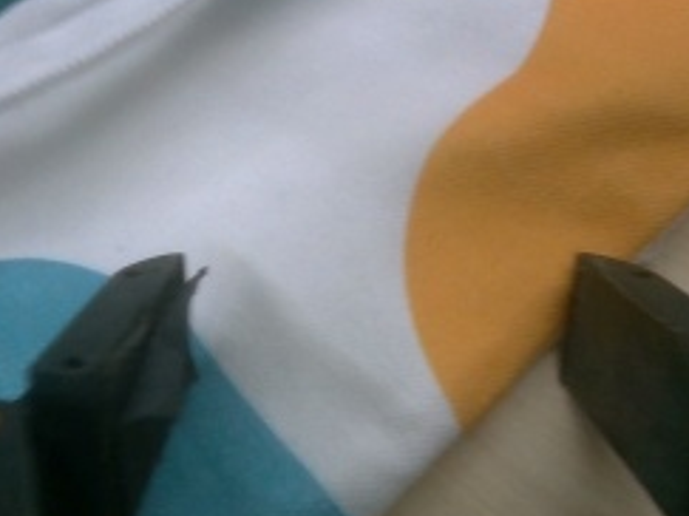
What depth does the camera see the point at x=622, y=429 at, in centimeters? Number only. 8.3
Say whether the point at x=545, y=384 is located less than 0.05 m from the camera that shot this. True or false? false
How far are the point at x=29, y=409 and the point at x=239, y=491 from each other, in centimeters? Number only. 5.9
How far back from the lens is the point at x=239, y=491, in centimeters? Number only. 11.4
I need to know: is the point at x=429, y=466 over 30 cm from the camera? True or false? false
